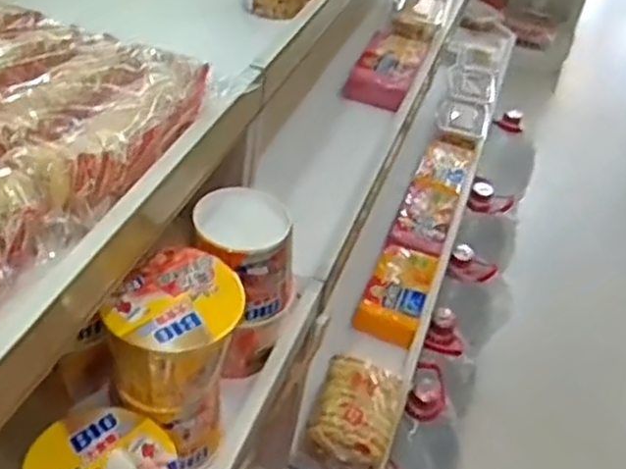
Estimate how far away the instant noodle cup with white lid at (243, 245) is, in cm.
90.5
